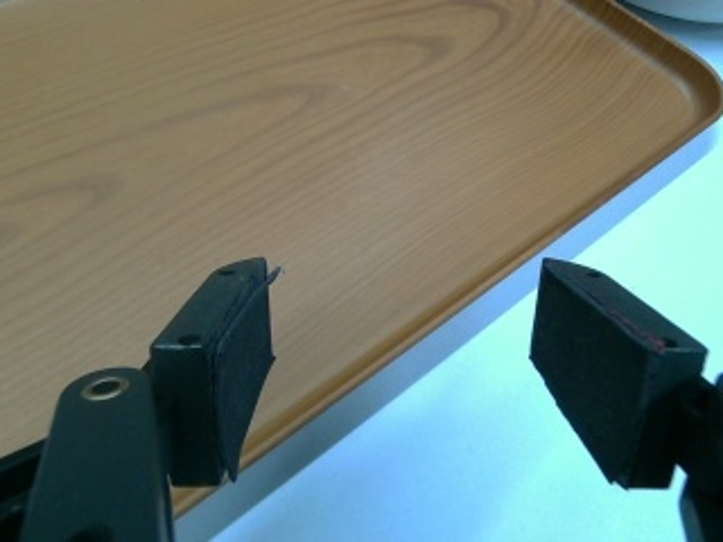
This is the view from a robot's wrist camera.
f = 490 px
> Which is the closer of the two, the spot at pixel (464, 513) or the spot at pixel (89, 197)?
The spot at pixel (464, 513) is nearer.
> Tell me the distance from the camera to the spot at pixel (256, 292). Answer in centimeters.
Roughly 9.0 cm.
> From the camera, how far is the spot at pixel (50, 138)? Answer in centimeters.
It's about 20.0 cm away.
